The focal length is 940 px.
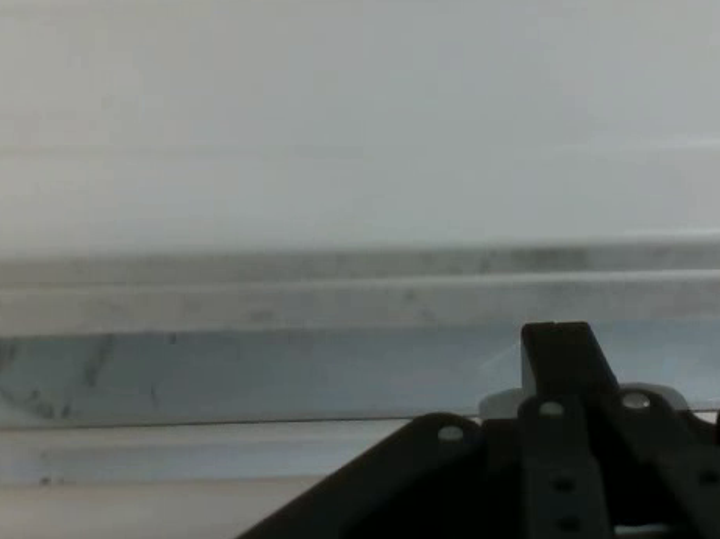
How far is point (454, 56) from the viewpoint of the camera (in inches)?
6.54

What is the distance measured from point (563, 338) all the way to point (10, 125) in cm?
10.7

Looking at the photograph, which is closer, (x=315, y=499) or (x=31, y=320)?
(x=315, y=499)

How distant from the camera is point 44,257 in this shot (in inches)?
6.56

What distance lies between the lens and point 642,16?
6.47 inches

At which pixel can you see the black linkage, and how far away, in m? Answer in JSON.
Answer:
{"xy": [585, 521], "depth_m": 0.110}

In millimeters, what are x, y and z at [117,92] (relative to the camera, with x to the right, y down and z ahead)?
(-42, -31, 170)

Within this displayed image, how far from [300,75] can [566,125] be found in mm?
48

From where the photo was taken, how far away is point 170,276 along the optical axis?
0.168 meters

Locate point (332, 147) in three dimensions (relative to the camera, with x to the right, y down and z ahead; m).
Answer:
(-0.005, -0.022, 0.166)

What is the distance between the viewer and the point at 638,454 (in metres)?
0.129

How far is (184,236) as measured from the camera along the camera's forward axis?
0.543ft

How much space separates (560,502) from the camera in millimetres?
115

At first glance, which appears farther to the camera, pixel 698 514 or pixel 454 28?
pixel 454 28

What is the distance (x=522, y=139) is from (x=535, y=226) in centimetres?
1.6

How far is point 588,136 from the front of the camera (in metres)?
0.163

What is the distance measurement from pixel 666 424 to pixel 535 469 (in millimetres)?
26
